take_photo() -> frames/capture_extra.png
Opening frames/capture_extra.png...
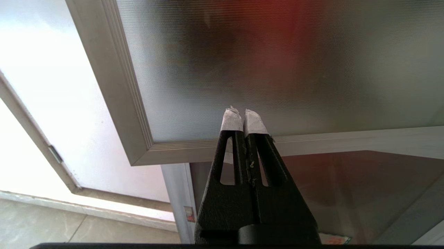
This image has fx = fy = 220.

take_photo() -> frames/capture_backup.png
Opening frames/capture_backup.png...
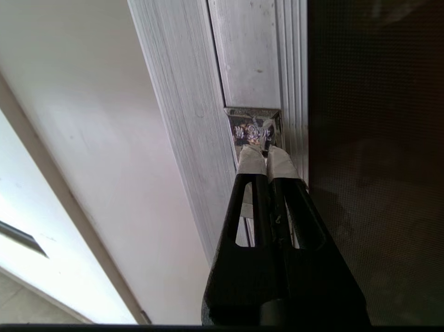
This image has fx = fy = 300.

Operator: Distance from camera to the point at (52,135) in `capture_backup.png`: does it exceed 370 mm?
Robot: Yes.
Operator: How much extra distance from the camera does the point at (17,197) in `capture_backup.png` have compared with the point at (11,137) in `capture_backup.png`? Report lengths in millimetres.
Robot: Around 250 mm.
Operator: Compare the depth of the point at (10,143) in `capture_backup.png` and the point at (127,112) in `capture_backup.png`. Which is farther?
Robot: The point at (10,143) in `capture_backup.png`.
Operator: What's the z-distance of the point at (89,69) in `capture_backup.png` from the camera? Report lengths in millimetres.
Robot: Around 492 mm.
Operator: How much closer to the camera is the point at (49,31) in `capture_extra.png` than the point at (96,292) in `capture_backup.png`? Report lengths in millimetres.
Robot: 579 mm.
